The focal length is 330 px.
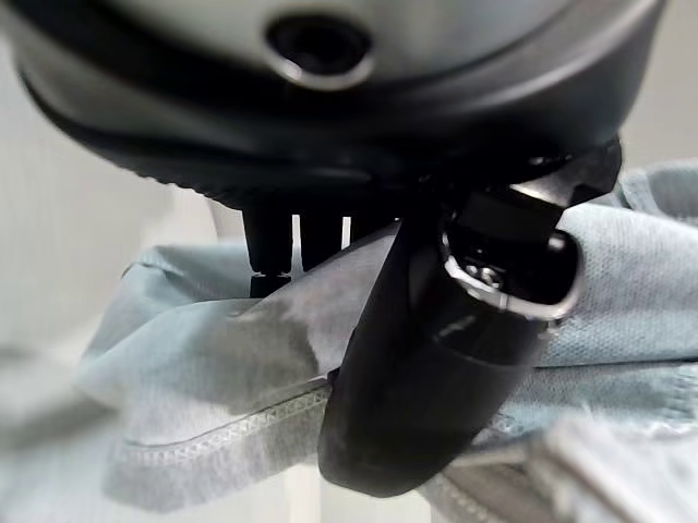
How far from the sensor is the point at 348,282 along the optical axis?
97 millimetres

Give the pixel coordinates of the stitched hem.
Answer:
[220, 438]

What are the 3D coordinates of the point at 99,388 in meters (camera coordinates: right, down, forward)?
(-0.095, 0.041, 0.119)

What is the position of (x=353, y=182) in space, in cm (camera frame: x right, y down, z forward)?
(-0.2, -2.0, 7.2)

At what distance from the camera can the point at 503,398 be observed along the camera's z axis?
0.264ft

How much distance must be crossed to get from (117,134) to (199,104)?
1.8cm

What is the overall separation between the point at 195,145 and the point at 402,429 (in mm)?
79

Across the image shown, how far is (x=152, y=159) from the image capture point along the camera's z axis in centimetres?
6.3

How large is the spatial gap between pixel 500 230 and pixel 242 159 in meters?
0.05

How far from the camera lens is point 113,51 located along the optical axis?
4.7 cm

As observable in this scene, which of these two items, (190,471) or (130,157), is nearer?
(130,157)

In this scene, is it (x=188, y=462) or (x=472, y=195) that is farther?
(x=188, y=462)

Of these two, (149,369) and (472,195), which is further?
(149,369)

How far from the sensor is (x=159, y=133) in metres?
0.06

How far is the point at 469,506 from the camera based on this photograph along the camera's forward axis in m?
0.10

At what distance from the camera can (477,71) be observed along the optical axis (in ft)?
0.17

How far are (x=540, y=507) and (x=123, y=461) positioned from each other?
124 millimetres

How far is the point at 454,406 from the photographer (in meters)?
0.08
